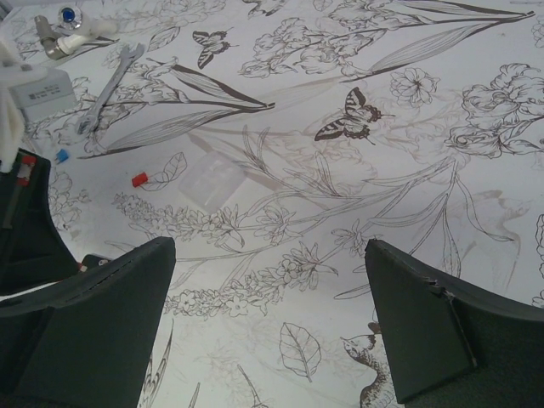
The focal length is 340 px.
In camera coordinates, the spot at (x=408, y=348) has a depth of 10.3 centimeters.
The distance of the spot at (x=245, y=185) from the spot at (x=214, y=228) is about 5.8 centimeters.
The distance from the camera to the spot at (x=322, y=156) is 36.6 centimeters.
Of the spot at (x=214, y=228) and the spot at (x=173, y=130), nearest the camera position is the spot at (x=214, y=228).
